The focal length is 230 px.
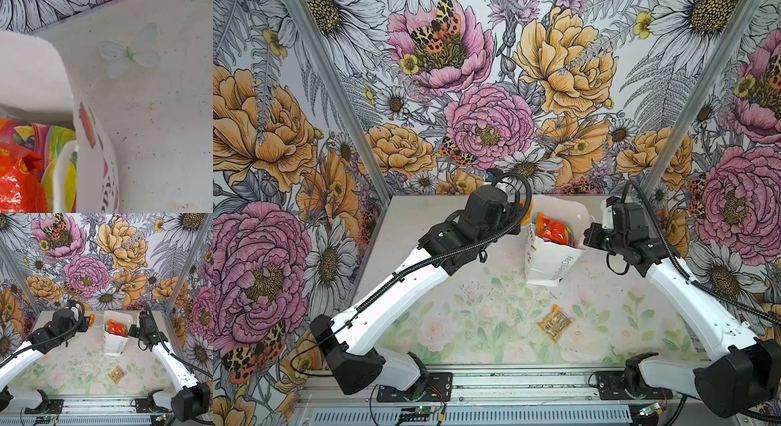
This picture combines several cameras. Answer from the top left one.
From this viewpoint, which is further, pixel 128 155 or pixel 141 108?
pixel 141 108

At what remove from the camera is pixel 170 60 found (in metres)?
0.385

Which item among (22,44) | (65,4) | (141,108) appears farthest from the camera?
(65,4)

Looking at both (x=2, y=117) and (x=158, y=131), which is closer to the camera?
(x=2, y=117)

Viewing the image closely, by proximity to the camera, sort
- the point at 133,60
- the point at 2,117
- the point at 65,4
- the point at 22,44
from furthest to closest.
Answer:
the point at 65,4
the point at 133,60
the point at 2,117
the point at 22,44

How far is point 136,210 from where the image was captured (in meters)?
0.302

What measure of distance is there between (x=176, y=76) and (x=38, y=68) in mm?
279

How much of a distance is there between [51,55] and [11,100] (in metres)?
0.090

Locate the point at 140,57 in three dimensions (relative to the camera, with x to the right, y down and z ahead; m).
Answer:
(0.053, -0.072, 0.403)

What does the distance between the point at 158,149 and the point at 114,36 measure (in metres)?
0.215

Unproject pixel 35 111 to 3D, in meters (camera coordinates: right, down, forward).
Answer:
(-0.067, 0.005, 0.204)

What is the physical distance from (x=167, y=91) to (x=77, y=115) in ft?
0.945

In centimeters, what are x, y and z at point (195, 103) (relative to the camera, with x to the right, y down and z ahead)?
(12.2, -0.1, 34.6)

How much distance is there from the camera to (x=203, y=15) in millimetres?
404

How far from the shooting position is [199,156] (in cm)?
31.3

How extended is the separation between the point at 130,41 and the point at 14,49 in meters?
0.326

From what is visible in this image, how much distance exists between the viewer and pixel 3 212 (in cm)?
14.1

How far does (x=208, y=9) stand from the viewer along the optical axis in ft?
1.332

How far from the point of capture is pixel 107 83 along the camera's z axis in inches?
15.75

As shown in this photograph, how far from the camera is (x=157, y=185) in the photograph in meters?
0.310

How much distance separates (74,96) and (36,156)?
86mm

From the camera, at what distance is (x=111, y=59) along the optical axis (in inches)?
16.50

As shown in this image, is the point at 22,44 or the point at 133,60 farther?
the point at 133,60
